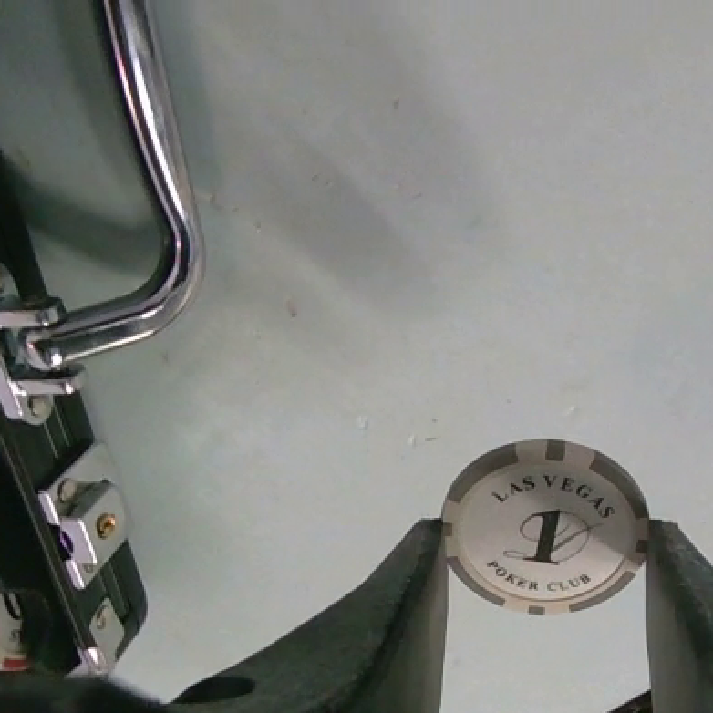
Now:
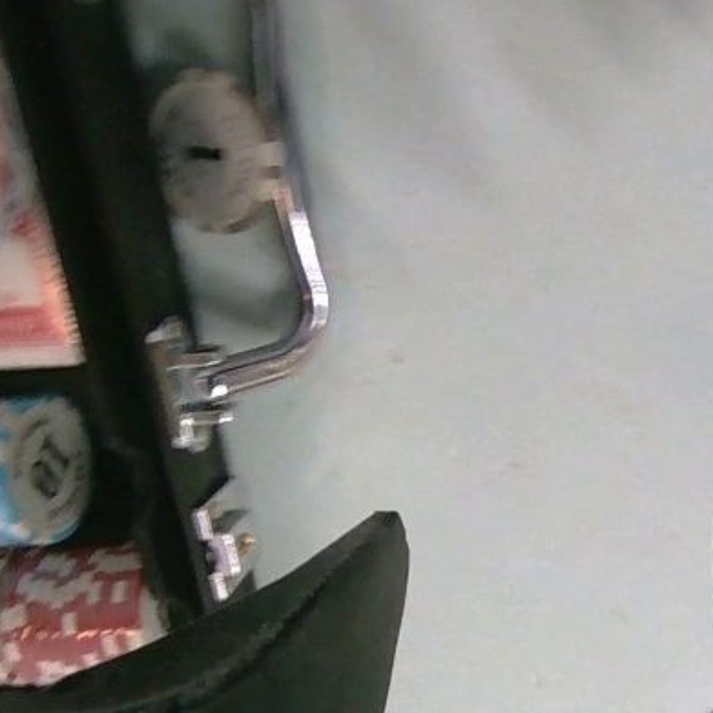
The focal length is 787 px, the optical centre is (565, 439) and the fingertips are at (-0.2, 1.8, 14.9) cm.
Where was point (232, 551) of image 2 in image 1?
[89, 536]
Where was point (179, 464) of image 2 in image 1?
[15, 437]
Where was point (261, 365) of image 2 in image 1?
[112, 326]
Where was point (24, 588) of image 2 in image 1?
out of view
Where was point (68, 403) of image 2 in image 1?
out of view
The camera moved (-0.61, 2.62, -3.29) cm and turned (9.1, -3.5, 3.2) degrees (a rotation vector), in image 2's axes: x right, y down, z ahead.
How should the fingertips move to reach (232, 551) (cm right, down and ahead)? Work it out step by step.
Match in image 1: (89, 536)
Lens distortion: small
With the camera's turn undone = (89, 536) rotated by (-9.1, 3.5, -3.2) degrees = (147, 686)
Shift in y = 686 - 551 = 135 px
Pixels from centre = 686 - 439 = 247 px
Depth = (focal length * move down - pixels from centre * move ahead) / shift = (787 * 2.62 - 247 * (-3.29)) / 135 = (2061.94 - (-812.63)) / 135 = 2874.57 / 135 = 21.3 cm
Right of the camera = (x - centre x) * depth / focal length = (232 - 565) * 21.3 / 787 = -9.0 cm
Down from the camera = (y - centre y) * depth / focal length = (551 - 439) * 21.3 / 787 = 3.0 cm
Offset = (right, down, depth) - fingertips = (-9.0, 3.0, 21.3) - (-0.2, 1.8, 14.9) = (-8.8, 1.2, 6.4) cm
Between the fingers? no
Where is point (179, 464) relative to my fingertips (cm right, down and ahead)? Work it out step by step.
Match in image 1: (15, 437)
Lens distortion: small
With the camera's turn undone = (15, 437) rotated by (-9.1, 3.5, -3.2) degrees = (80, 589)
Shift in y = 589 - 464 = 125 px
Pixels from centre = 589 - 439 = 150 px
Depth = (focal length * move down - pixels from centre * move ahead) / shift = (787 * 2.62 - 150 * (-3.29)) / 125 = (2061.94 - (-493.5)) / 125 = 2555.44 / 125 = 20.4 cm
Right of the camera = (x - centre x) * depth / focal length = (179 - 565) * 20.4 / 787 = -10.0 cm
Down from the camera = (y - centre y) * depth / focal length = (464 - 439) * 20.4 / 787 = 0.6 cm
Offset = (right, down, depth) - fingertips = (-10.0, 0.6, 20.4) - (-0.2, 1.8, 14.9) = (-9.8, -1.2, 5.5) cm
Between the fingers? no
